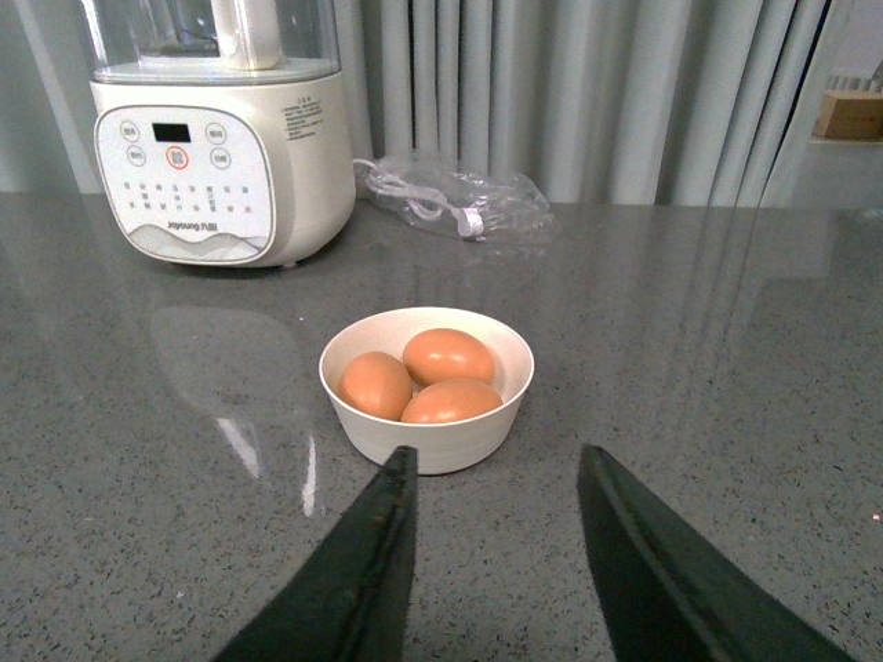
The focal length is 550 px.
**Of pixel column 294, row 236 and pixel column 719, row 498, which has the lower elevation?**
pixel column 719, row 498

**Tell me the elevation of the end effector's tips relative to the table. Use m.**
0.145 m

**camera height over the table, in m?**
0.215 m

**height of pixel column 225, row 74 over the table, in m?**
0.176 m

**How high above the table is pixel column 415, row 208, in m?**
0.019 m

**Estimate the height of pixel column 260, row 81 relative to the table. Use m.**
0.171 m

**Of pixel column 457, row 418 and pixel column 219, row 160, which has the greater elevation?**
pixel column 219, row 160

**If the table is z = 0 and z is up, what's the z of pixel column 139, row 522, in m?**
0.000 m

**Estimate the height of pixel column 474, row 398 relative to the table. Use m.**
0.043 m

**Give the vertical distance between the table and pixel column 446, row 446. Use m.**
0.029 m

